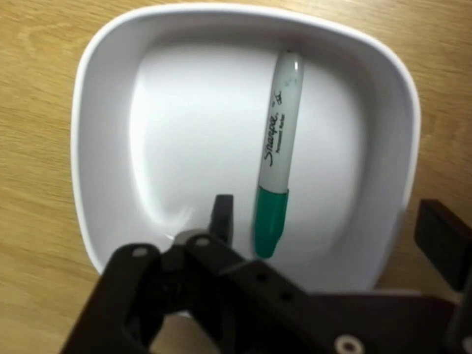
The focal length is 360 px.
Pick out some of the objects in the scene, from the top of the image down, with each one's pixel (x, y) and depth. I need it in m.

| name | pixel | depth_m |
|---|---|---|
| white square bowl | [170, 103] | 0.240 |
| green sharpie marker | [273, 191] | 0.248 |

